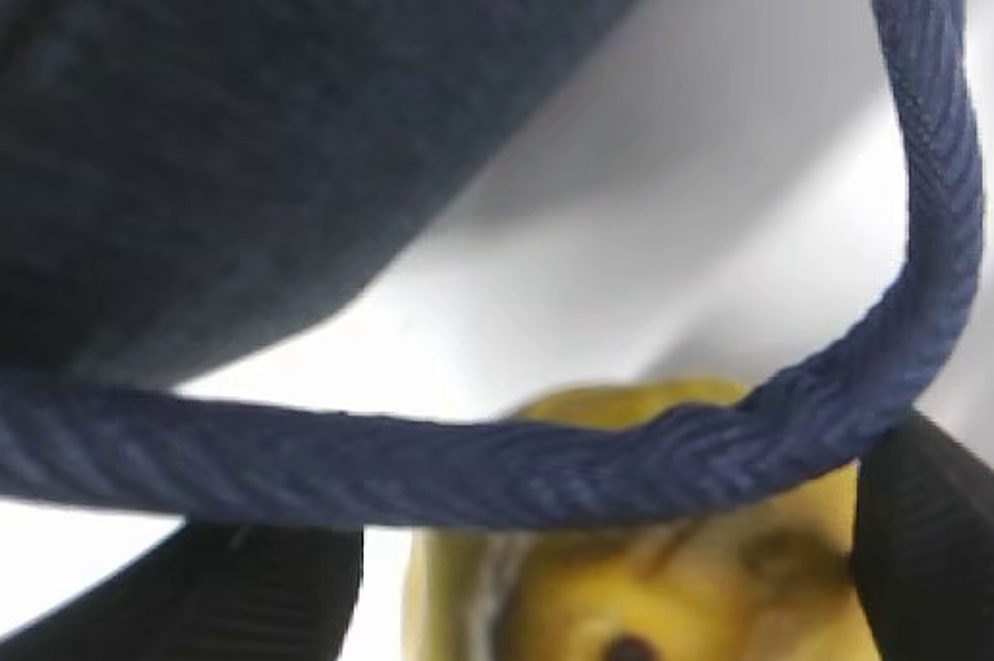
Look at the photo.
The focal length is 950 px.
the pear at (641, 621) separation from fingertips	2.2 cm
